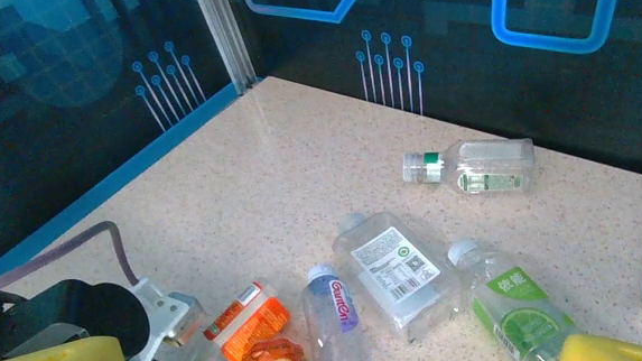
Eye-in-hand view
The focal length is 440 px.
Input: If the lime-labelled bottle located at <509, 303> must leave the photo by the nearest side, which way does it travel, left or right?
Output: right
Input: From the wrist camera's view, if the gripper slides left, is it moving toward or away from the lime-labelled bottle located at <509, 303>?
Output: away from
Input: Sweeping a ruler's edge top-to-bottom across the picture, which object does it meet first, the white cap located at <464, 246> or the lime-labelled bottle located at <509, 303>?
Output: the white cap
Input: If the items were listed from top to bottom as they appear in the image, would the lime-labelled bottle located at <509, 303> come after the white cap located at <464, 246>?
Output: yes
